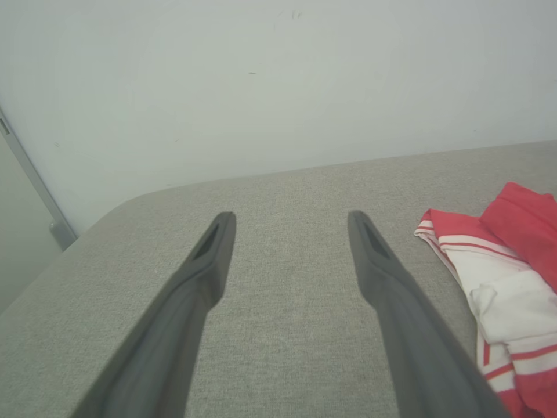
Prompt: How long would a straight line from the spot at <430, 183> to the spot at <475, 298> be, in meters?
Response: approx. 0.211 m

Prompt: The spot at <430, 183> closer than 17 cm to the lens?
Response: nope

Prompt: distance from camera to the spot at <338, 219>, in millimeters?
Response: approx. 338 mm

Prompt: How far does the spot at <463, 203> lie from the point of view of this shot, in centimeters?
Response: approx. 31.5 cm

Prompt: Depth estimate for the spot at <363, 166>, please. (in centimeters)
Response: approx. 46.4 cm

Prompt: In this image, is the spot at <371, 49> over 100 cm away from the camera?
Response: nope

